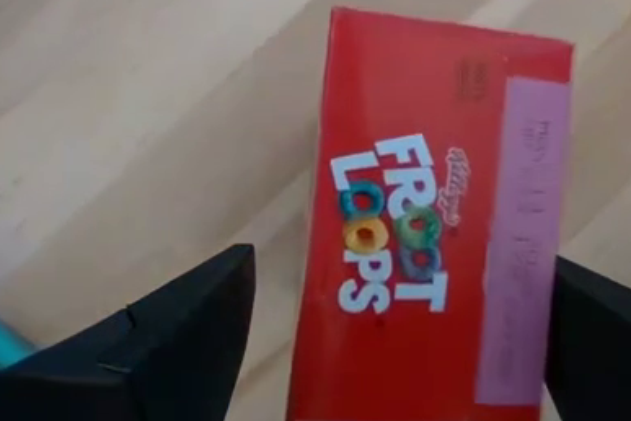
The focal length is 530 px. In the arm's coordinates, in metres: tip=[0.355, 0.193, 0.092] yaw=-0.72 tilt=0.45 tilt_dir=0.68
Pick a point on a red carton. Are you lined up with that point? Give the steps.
Red carton: pixel (445, 108)
Going straight down, the gripper lands at: (384, 268)
Offset right in the picture: about 0.006 m
Offset up in the picture: about 0.028 m
Picture right, in the arm's axes = (cos(yaw), sin(yaw)) = (cos(-0.72), sin(-0.72)) = (0.752, -0.659)
Picture up, in the arm's axes = (-sin(yaw), cos(yaw)) = (0.659, 0.752)
Move = offset right * picture right + offset up * picture up = 0.006 * (0.752, -0.659) + 0.028 * (0.659, 0.752) = (0.023, 0.017) m
Target = tip + move = (0.355, 0.193) + (0.023, 0.017) = (0.378, 0.210) m
Distance to move = sqrt(0.023^2 + 0.017^2) = 0.029 m
Lined up (within 0.02 m)? 0.029 >= 0.02, so no
